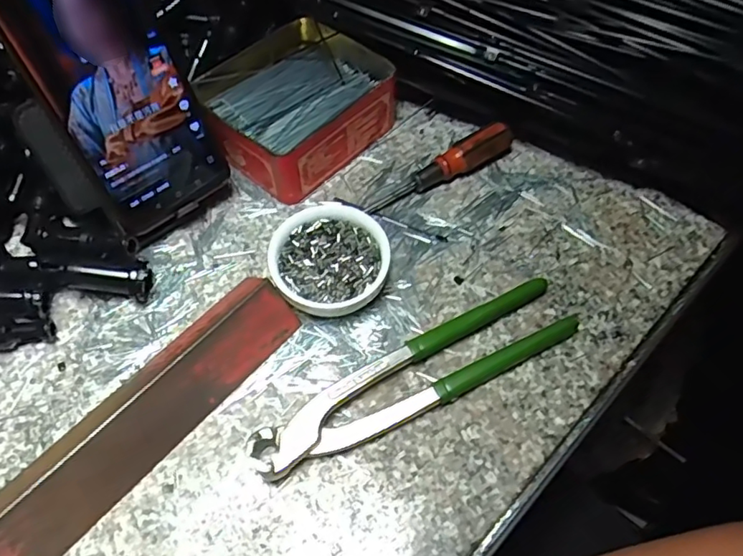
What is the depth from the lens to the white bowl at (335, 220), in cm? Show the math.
Edge pixels: (266, 259), (390, 259)
Actual size across the view ~ 7.7 cm
Apparent size = 390 - 266 = 124 px
Focal length ~ 570 px
Distance from the camera = focal length * actual size / apparent size = 570 * 7.7 / 124 = 35.4 cm
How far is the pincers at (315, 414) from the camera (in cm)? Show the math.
Edge pixels: (258, 473), (573, 315)
Actual size across the view ~ 19.8 cm
Apparent size = sqrt((573 - 258)**2 + (473 - 315)**2) = 352 px
Distance from the camera = focal length * actual size / apparent size = 570 * 19.8 / 352 = 32.1 cm
